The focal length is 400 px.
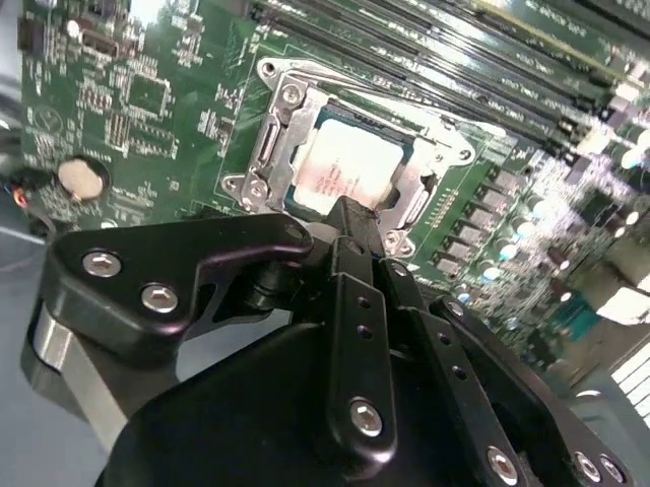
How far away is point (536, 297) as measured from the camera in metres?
0.229

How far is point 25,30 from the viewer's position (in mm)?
158

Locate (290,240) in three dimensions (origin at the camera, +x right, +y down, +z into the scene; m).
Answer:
(-0.009, 0.000, 0.107)

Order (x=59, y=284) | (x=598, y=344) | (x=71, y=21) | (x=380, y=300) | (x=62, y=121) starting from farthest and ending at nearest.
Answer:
(x=598, y=344), (x=62, y=121), (x=71, y=21), (x=380, y=300), (x=59, y=284)

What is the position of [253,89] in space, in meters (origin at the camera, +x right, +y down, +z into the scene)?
(-0.030, -0.065, 0.171)

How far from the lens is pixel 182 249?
0.083m

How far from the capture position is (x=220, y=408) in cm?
6.1

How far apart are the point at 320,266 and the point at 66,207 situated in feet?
0.522

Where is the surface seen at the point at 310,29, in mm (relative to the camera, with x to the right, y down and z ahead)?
(-5, -83, 157)

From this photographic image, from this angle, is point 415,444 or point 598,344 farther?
point 598,344

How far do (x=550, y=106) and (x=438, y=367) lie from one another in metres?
0.141

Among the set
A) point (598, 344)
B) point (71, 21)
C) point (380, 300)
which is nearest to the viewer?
point (380, 300)

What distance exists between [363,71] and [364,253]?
0.085 m

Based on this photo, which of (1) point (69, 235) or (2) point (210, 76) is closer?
(1) point (69, 235)

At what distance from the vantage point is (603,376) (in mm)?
208

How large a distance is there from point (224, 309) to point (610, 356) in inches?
8.25

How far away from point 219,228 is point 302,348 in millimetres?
36

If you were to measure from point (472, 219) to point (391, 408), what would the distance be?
147 mm

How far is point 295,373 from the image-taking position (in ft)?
0.241

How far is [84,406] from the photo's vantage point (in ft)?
0.221

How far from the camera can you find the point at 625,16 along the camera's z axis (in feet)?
0.494

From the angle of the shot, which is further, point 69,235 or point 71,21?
point 71,21

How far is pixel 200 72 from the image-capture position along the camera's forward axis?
16.8 centimetres
